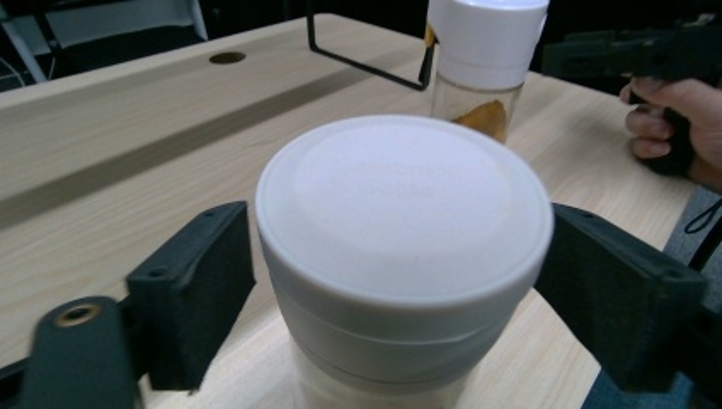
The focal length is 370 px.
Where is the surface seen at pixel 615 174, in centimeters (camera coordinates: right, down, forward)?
(25.3, -3.0, 36.5)

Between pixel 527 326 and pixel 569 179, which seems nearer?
pixel 527 326

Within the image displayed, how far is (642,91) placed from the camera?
0.32 m

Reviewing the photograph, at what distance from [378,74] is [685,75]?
0.34m

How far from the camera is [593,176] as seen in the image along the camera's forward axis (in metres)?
0.36

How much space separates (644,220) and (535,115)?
0.608ft

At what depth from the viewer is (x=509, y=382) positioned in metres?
0.21

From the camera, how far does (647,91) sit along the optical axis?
1.051 feet

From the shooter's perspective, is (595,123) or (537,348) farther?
(595,123)

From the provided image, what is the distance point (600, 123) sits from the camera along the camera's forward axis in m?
0.44

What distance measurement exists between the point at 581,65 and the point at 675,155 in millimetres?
137

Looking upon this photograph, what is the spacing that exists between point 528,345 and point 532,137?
258 millimetres

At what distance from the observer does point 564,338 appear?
0.23m

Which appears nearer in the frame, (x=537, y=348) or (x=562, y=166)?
(x=537, y=348)

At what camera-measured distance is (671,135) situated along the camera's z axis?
0.35m

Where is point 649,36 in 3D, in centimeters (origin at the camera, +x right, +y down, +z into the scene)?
(24.3, -14.2, 30.9)

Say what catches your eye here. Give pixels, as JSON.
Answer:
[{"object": "lid", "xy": [404, 205]}]

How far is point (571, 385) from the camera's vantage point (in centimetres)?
21.1
